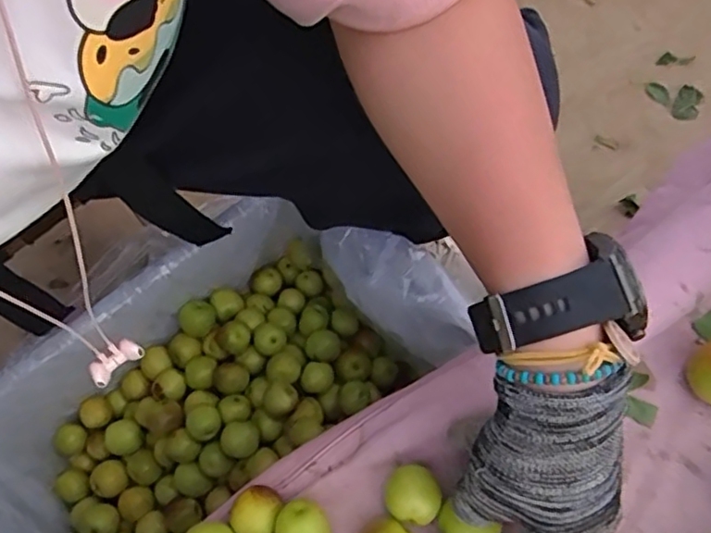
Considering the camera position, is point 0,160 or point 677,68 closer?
point 0,160

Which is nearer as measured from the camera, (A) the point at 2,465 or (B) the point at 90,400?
(A) the point at 2,465

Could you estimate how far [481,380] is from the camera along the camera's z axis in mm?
364

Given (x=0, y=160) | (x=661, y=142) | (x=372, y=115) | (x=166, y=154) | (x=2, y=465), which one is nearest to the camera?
(x=0, y=160)

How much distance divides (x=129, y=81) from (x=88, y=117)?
0.02 m

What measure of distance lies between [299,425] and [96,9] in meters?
0.42

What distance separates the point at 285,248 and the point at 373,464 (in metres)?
0.35

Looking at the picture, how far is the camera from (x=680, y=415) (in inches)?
14.48

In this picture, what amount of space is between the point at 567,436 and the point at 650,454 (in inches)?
6.03

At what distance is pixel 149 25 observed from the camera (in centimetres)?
23.3

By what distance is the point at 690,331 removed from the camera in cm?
39.1

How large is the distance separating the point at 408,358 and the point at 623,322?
1.168ft

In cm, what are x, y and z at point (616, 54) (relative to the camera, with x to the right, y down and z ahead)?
(39.4, -31.9, 97.2)

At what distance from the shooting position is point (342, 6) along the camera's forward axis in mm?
268

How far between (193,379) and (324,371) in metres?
0.13

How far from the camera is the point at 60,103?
0.22 m

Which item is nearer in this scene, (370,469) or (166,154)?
(370,469)

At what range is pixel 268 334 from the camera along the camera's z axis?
589mm

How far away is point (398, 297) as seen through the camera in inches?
20.86

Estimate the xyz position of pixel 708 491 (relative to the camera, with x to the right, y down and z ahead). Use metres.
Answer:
(0.199, 0.128, 0.350)

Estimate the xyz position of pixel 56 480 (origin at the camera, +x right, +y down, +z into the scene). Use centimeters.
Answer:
(-28.9, 20.8, 59.3)

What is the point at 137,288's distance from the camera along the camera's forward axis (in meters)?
0.54

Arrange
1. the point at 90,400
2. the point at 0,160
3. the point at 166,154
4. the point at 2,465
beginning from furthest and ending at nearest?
the point at 90,400 > the point at 2,465 > the point at 166,154 > the point at 0,160
